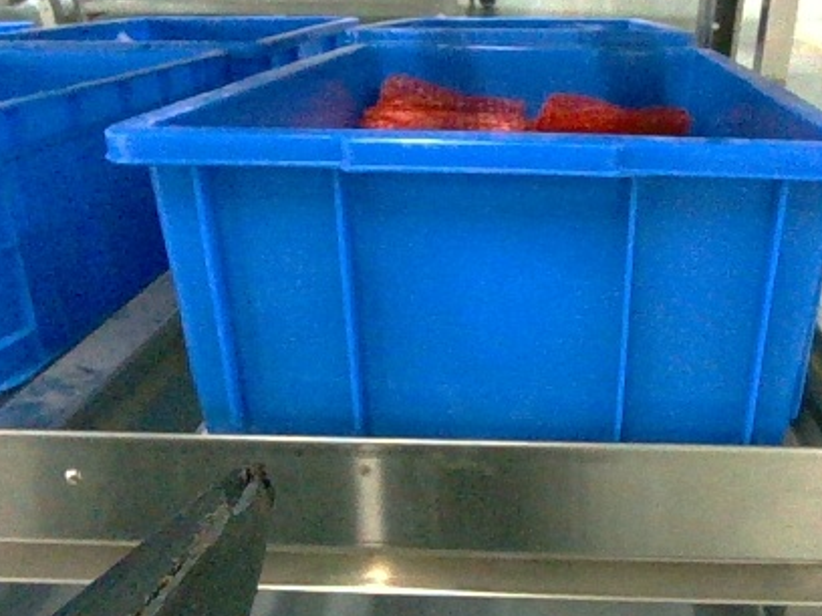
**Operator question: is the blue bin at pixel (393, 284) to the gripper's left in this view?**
Yep.

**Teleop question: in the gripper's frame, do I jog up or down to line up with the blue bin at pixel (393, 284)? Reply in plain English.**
Shift down.

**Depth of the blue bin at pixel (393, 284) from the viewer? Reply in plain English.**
Around 39.0 cm.

